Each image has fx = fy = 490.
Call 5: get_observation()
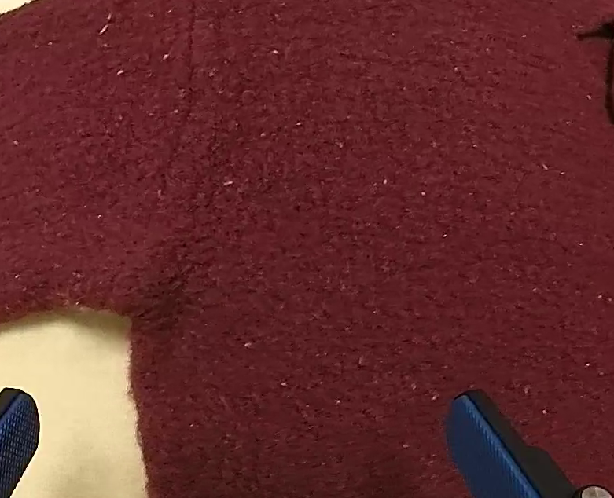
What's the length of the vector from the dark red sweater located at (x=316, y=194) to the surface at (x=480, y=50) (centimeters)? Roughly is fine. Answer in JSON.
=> {"answer_cm": 11}
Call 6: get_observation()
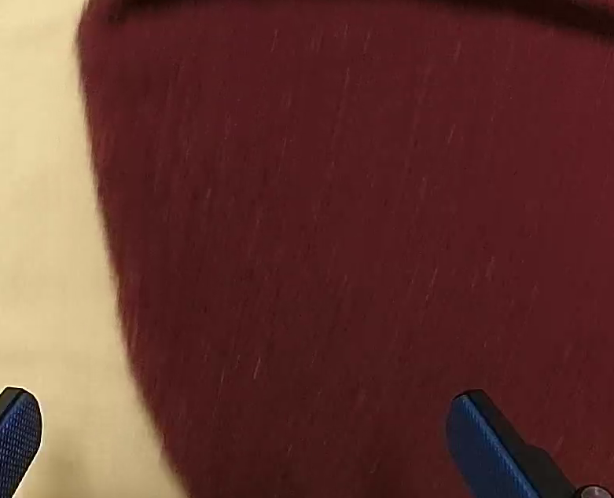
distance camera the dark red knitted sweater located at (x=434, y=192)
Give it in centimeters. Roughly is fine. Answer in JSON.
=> {"answer_cm": 16}
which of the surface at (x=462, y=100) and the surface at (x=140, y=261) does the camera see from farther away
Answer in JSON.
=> {"answer": "surface at (x=462, y=100)"}
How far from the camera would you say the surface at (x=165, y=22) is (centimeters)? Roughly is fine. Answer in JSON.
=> {"answer_cm": 16}
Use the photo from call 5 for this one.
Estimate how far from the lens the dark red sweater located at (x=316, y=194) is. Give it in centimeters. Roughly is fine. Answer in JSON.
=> {"answer_cm": 19}
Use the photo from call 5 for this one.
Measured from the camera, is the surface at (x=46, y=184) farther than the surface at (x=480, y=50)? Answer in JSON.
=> {"answer": false}
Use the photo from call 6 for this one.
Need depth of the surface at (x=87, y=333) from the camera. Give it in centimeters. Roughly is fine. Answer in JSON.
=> {"answer_cm": 13}
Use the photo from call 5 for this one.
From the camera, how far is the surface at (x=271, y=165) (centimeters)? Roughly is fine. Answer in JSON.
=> {"answer_cm": 19}
